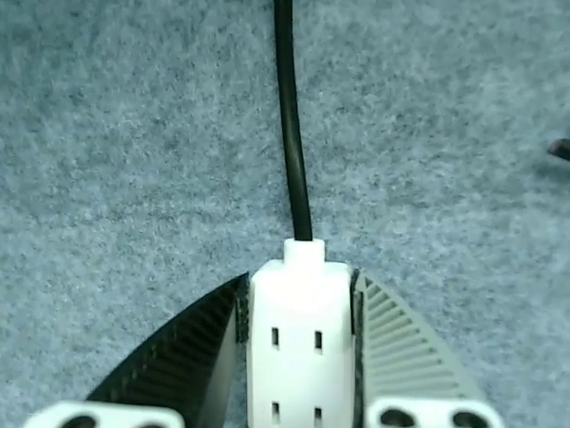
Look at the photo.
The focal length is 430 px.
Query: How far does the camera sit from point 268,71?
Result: 10.8 cm
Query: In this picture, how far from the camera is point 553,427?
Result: 11.6 cm
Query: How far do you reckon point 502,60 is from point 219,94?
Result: 6.8 cm
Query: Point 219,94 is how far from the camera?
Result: 11.2 cm
